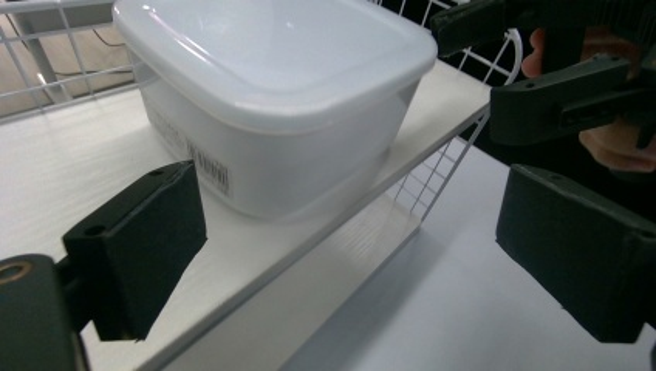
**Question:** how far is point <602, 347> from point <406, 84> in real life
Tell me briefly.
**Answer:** Looks like 40.6 cm.

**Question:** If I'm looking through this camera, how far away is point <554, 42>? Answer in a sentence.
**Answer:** It's 17.8 cm away.

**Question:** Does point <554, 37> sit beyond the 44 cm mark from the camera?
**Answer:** nope

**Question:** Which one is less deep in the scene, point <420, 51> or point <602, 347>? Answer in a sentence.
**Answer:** Point <420, 51> is nearer the lens.

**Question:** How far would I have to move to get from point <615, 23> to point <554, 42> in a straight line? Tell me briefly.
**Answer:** About 3.1 cm apart.

